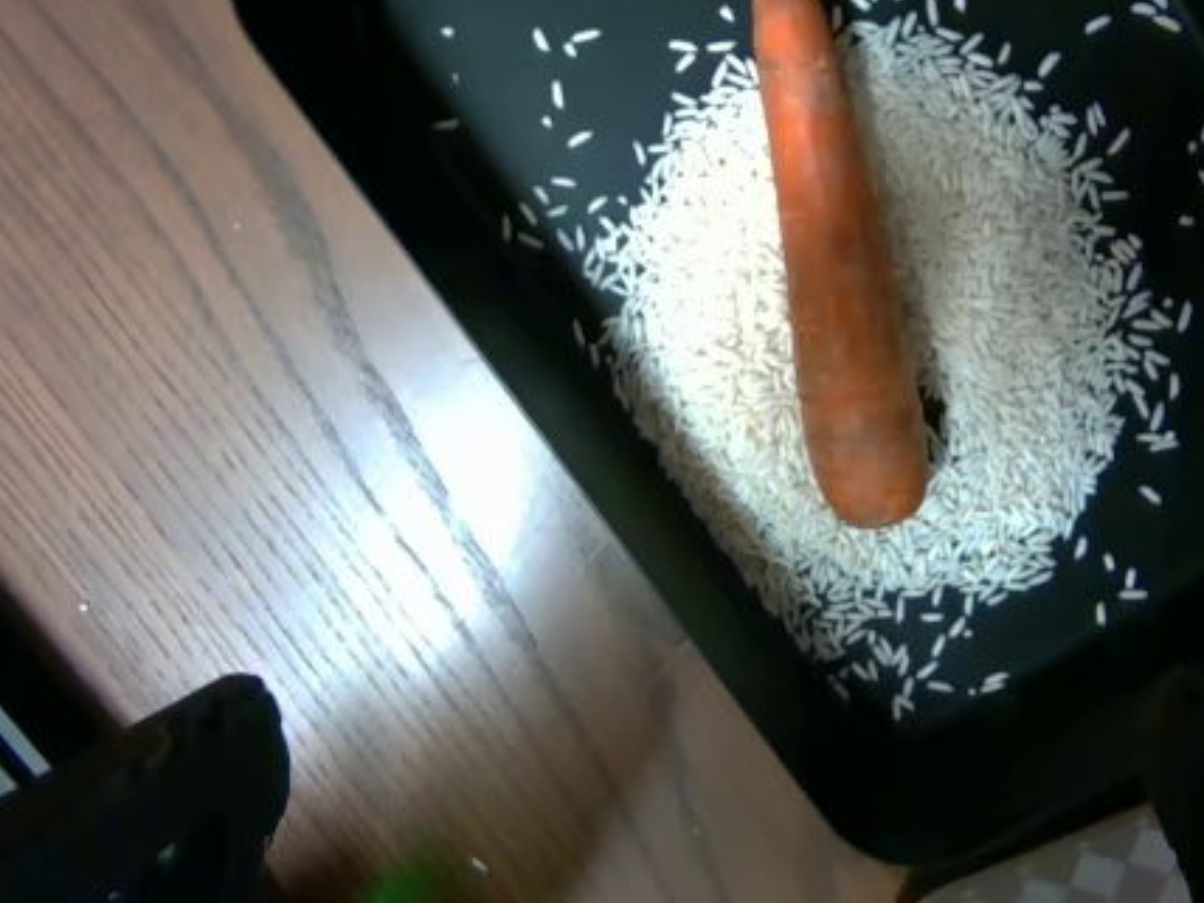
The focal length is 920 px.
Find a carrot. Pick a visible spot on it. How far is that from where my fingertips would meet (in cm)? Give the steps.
Where the fingertips would meet: at (695, 721), depth: about 9.5 cm
Carrot: at (856, 378), depth: about 21.0 cm
Ahead = object depth - fingertip depth = 21.0 - 9.5 = 11.5 cm
Right of the fingertips: about 3.6 cm
Down from the fingertips: about -3.8 cm
Total distance = sqrt(ahead^2 + right^2 + down^2) = sqrt(11.5^2 + 3.6^2 + (-3.8)^2) = 12.6 cm
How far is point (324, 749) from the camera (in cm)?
27.5
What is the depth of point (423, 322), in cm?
24.5
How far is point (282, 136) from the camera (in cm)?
23.8
